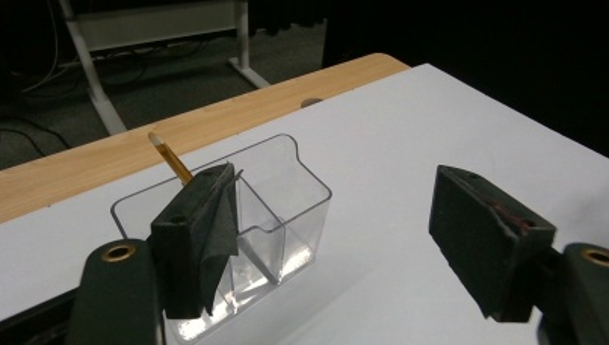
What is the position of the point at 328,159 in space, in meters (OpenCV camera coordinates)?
(0.028, -0.015, 0.385)

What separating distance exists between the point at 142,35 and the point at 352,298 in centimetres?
157.9

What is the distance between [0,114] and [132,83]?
543mm

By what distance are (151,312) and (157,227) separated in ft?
0.07

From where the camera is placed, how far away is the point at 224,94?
65.54 inches

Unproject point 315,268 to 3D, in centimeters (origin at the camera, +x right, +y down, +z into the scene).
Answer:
(0.9, 8.3, 28.4)

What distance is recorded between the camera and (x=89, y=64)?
1.35m

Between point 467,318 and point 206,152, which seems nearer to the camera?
point 467,318

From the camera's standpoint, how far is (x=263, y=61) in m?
1.98

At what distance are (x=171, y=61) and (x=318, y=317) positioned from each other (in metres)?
1.92

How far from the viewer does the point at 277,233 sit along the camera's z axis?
0.21 metres

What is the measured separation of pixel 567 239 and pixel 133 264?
1.352 ft

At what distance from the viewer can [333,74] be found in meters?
0.57

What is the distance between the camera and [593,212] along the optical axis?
36.8 cm

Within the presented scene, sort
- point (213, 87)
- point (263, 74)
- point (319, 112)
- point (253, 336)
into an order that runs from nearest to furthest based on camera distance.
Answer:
1. point (253, 336)
2. point (319, 112)
3. point (213, 87)
4. point (263, 74)

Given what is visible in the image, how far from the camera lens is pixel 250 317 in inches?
9.85

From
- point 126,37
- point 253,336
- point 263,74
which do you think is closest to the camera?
point 253,336

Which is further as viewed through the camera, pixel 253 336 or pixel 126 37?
pixel 126 37

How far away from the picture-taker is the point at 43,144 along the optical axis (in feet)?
4.27

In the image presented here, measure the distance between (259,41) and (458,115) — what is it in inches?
76.17

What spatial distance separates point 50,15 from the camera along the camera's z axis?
1336 mm

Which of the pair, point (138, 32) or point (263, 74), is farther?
point (263, 74)

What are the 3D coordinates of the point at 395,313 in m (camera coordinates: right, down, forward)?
(0.073, 0.114, 0.263)
